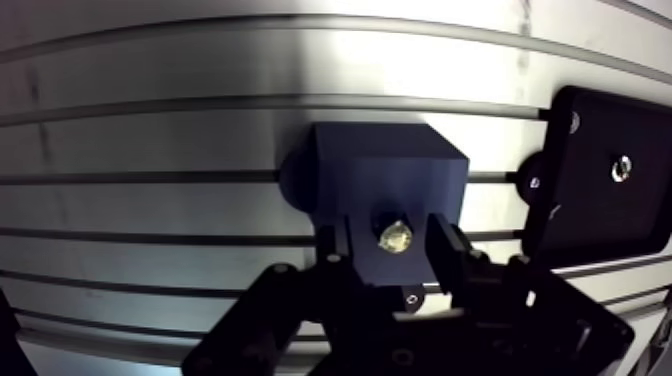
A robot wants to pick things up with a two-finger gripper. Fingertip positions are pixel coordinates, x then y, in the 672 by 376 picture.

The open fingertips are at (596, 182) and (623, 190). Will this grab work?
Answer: No

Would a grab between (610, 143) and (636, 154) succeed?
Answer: No

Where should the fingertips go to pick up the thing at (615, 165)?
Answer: [[608, 201], [627, 131]]

